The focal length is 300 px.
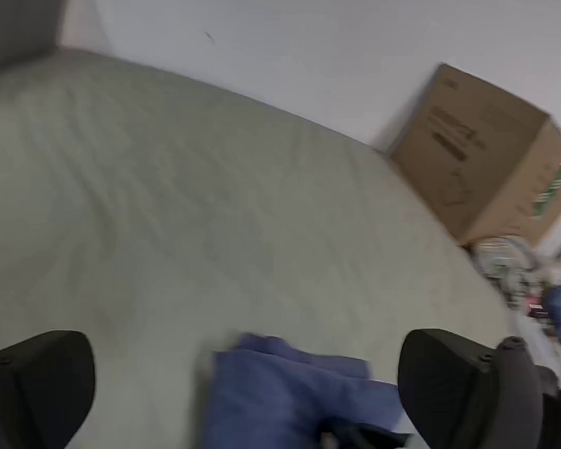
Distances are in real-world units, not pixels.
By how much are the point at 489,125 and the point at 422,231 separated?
45.5 centimetres

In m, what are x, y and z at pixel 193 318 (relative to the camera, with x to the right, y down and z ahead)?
(-0.090, 0.102, 0.299)

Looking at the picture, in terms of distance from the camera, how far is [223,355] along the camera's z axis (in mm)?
253

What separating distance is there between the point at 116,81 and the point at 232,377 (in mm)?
778

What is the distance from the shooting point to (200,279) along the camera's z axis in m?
0.340

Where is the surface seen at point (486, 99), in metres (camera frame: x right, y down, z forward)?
(0.735, -0.407, 0.817)

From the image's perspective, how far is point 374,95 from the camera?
1108 millimetres

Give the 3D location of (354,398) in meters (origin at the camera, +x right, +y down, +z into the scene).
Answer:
(0.078, 0.178, 0.266)

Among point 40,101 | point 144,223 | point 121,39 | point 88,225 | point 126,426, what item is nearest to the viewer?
point 126,426

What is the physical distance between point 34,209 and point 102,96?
0.413 metres

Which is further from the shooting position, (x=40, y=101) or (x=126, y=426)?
(x=40, y=101)

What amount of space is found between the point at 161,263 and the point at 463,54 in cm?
140.6

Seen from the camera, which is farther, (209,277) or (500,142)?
(500,142)

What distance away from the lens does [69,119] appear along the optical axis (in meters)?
0.434

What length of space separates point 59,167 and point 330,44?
39.10 inches

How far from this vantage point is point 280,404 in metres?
0.237

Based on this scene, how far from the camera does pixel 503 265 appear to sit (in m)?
0.757

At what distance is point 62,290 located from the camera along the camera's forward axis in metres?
0.237

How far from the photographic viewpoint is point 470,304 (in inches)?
23.82

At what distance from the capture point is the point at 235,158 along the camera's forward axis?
59.7cm

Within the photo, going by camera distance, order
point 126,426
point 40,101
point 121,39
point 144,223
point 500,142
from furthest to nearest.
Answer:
point 121,39
point 500,142
point 40,101
point 144,223
point 126,426

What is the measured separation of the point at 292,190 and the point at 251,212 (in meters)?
0.152

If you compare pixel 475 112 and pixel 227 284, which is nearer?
pixel 227 284
